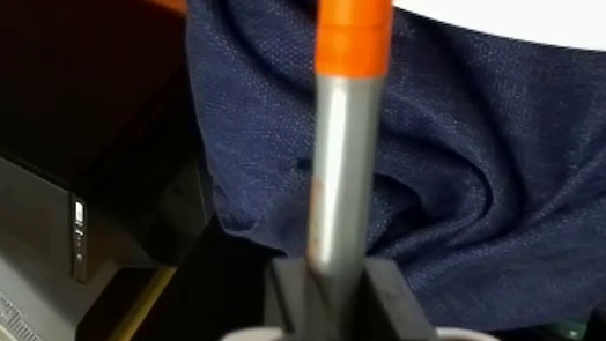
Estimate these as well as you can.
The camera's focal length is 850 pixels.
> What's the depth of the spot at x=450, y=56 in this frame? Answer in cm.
About 54.9 centimetres.
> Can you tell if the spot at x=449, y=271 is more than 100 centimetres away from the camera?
No.
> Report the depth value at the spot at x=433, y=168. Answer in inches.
About 23.5 inches.
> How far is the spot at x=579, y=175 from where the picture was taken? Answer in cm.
About 58.7 centimetres.
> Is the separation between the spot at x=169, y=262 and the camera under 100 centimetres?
No.
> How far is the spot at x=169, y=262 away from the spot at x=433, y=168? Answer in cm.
About 121.8 centimetres.
